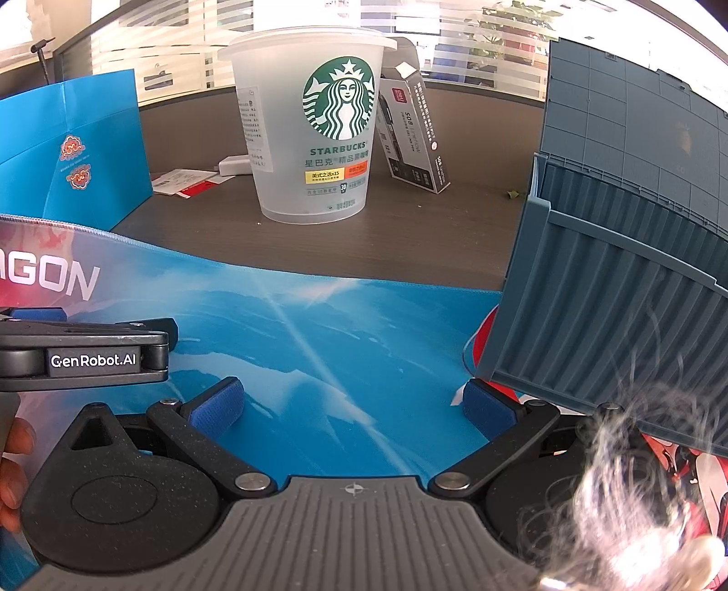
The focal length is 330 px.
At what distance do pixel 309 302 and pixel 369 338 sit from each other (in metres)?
0.049

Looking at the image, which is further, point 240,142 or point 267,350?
point 240,142

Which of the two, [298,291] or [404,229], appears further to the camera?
[404,229]

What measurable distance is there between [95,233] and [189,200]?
18.5 cm

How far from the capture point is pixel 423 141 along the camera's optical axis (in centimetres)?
32.6

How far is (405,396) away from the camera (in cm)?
15.9

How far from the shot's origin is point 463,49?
779mm

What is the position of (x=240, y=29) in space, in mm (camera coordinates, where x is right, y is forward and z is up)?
(-383, 845, 942)

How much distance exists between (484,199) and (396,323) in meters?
0.261

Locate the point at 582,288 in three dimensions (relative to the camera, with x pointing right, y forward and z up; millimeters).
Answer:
(92, 112, 5)

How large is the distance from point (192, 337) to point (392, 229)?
196mm

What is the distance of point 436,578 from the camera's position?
34 mm

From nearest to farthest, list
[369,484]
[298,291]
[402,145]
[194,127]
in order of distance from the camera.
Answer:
[369,484], [298,291], [402,145], [194,127]

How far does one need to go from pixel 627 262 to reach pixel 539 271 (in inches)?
1.48

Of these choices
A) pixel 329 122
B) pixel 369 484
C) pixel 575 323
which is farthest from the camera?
pixel 329 122

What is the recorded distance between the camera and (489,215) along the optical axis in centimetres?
33.7

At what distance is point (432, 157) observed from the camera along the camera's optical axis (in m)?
0.345

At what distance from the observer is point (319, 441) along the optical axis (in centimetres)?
13.9

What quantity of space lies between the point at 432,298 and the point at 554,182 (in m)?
0.115

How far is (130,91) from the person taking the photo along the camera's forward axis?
310 mm

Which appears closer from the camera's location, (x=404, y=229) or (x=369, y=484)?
(x=369, y=484)

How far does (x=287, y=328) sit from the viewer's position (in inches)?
7.71

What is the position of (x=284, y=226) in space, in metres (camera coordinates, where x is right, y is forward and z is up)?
(-0.062, 0.311, 0.070)
